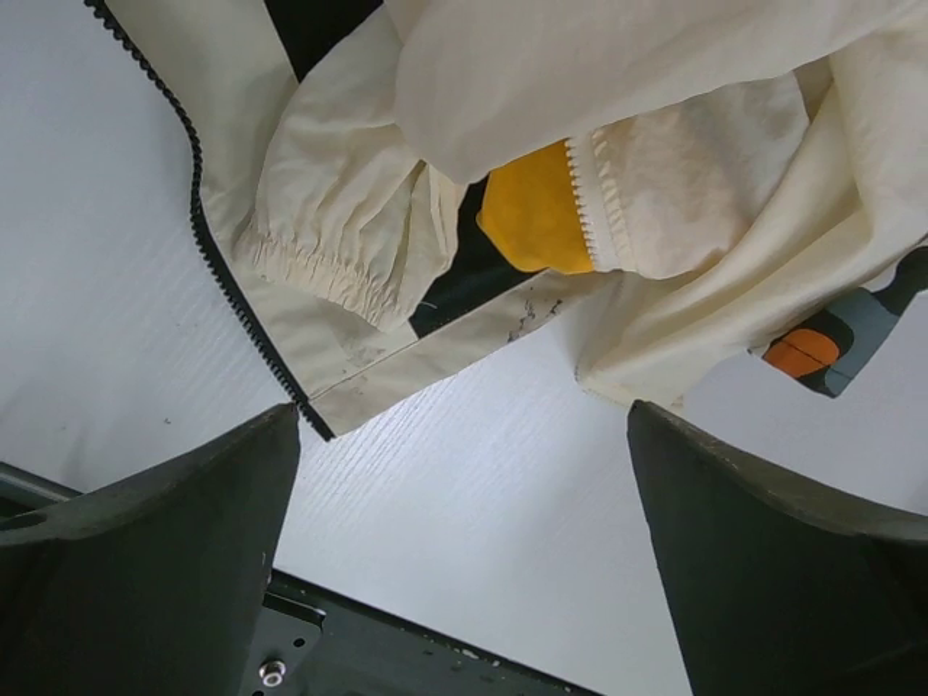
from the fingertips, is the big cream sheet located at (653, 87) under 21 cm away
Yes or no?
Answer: yes
